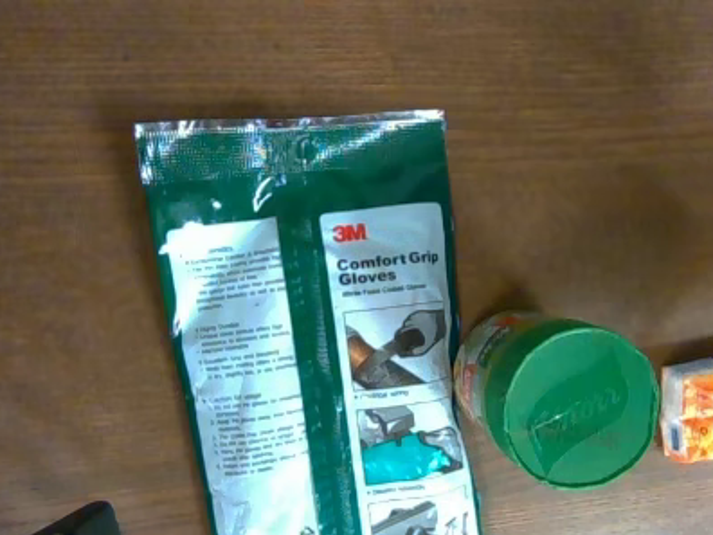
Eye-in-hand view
[request] So that the arms' paths don't cross, which object should the right-hand arm in the image handle, the packet located at 301,204 or the green-lidded jar?
A) the green-lidded jar B) the packet
[reply] A
[request] Should a person facing the camera turn left to look at the green-lidded jar?
A) yes B) no
[reply] A
[request] If the gripper slid straight sideways into the packet located at 301,204, which side of the packet located at 301,204, as the camera sees it, would take the hit, right or left?
A) left B) right
[reply] B
